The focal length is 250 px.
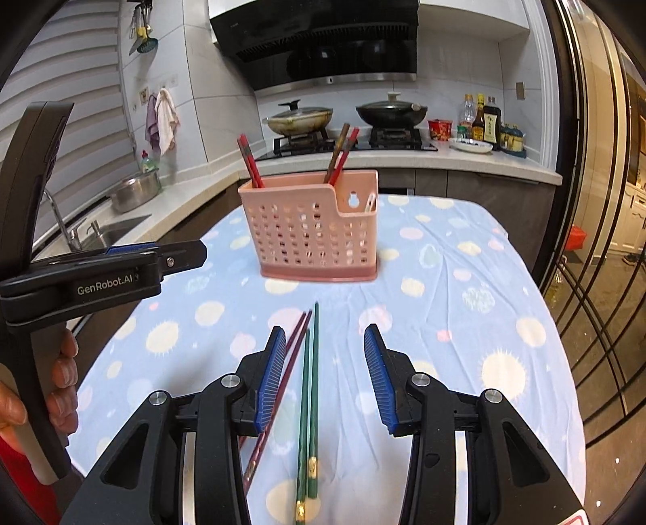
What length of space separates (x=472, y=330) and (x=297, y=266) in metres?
0.259

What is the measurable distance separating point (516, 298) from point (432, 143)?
93.3 centimetres

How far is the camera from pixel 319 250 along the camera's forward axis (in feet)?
1.136

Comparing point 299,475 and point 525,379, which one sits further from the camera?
point 525,379

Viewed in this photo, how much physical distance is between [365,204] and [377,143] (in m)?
0.750

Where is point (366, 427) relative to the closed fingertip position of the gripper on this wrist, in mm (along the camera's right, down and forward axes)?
(38, 107, 67)

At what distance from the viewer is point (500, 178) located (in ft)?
2.324

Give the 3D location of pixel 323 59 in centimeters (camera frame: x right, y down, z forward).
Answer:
(-0.7, -106.8, 92.3)

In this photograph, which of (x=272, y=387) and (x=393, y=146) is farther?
(x=393, y=146)

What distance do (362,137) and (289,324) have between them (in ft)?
3.796

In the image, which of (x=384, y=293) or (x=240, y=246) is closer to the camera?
(x=384, y=293)

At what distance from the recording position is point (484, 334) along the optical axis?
0.255 m

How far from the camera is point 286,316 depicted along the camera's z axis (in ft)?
1.068

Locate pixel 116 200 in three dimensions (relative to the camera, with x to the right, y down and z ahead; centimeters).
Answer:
(-87.4, -29.6, 74.5)

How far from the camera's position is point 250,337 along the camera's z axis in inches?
11.90

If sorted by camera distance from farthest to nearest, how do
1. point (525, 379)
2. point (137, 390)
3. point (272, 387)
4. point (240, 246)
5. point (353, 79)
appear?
point (353, 79) > point (240, 246) > point (137, 390) > point (525, 379) > point (272, 387)

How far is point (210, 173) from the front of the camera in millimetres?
935

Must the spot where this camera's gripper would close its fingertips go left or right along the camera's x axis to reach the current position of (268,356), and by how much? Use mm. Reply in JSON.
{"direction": "left", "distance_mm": 24}

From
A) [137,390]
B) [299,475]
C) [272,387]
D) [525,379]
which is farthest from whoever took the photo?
[137,390]

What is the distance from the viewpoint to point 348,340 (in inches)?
11.13

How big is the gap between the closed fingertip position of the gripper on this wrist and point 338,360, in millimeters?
147

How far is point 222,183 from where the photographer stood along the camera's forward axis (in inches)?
32.50

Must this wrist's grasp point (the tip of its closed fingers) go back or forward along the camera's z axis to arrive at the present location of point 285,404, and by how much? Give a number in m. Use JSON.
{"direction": "forward", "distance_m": 0.095}

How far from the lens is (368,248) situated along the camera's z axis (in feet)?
1.107

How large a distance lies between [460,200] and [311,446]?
36.03 inches

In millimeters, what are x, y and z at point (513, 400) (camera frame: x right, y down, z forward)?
(198, 135, 180)

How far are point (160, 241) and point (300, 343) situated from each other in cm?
54.4
